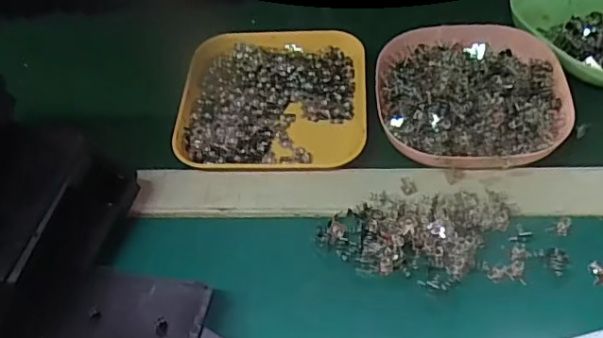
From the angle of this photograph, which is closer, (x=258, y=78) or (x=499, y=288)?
(x=499, y=288)

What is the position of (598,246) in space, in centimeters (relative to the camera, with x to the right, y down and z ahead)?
(18.4, 4.8, 33.7)

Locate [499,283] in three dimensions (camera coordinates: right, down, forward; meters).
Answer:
(0.120, 0.070, 0.331)

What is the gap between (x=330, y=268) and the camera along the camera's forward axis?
342 millimetres

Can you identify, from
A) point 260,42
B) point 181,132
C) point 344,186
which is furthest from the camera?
point 260,42

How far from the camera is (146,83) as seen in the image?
638 millimetres

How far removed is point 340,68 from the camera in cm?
45.7

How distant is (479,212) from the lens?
35.4cm

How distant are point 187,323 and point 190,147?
0.150 meters

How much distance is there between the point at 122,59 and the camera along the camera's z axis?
0.608 metres

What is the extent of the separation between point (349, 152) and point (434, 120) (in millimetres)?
65

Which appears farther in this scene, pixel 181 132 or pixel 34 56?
pixel 34 56

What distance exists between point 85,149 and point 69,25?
0.848ft

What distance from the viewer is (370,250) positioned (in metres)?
0.345

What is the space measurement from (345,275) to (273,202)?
7.6 cm

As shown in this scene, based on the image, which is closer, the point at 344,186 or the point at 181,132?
the point at 344,186

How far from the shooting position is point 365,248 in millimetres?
346

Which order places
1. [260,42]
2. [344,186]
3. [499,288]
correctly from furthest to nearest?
[260,42] > [344,186] > [499,288]

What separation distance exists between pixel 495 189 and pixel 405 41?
148 millimetres

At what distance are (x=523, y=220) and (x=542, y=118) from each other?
9.0 centimetres

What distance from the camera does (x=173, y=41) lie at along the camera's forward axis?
655 millimetres

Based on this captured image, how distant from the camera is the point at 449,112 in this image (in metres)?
0.388

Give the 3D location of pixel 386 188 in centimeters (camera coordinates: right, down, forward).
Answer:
(5.8, 1.3, 37.4)
